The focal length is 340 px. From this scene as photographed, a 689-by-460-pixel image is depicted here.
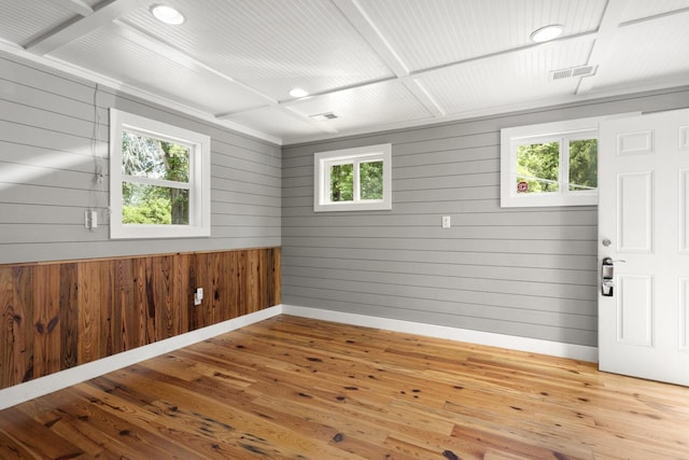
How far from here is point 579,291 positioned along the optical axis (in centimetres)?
324

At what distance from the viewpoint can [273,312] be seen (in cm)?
481

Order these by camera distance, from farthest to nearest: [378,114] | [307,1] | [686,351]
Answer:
[378,114] → [686,351] → [307,1]

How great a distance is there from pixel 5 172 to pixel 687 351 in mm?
5288

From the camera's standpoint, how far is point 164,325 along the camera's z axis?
340 cm

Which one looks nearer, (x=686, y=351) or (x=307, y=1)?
(x=307, y=1)

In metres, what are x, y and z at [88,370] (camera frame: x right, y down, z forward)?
(-2.10, 1.15, 2.79)

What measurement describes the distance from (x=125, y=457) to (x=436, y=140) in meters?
3.79

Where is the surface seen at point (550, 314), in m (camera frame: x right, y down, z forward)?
(2.04, 0.83, 3.36)

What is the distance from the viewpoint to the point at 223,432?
82.1 inches

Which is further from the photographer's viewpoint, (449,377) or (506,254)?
(506,254)

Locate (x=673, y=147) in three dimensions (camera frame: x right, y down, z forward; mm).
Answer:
(2668, -673, 2754)

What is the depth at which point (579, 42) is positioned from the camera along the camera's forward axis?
230 cm

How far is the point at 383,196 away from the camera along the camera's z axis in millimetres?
4195

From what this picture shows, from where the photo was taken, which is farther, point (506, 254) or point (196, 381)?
point (506, 254)

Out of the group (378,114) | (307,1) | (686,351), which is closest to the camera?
(307,1)

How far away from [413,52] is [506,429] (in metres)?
2.61

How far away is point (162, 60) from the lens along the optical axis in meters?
2.59

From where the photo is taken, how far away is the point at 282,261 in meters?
4.95

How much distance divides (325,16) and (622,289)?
10.6 ft

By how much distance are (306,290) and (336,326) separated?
74cm

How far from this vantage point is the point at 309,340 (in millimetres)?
3760

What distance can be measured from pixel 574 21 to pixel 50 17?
3.22 m
